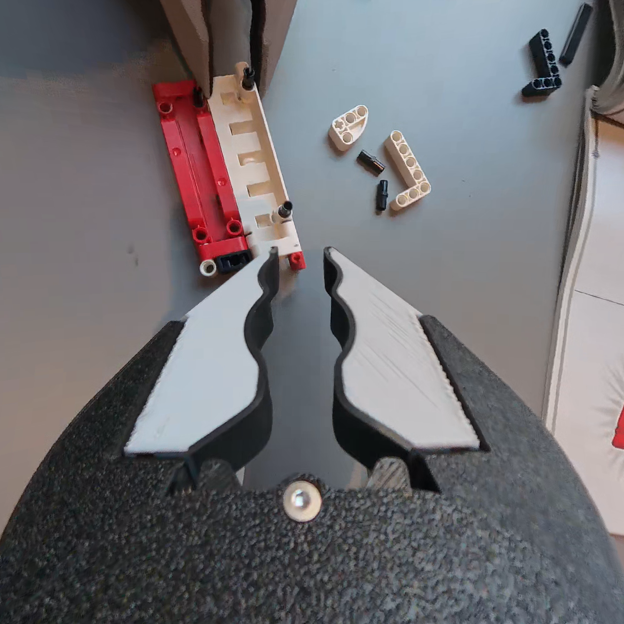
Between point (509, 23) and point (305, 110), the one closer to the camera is point (305, 110).
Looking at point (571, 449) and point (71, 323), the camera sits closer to point (71, 323).
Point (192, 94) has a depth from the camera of 15.4cm.
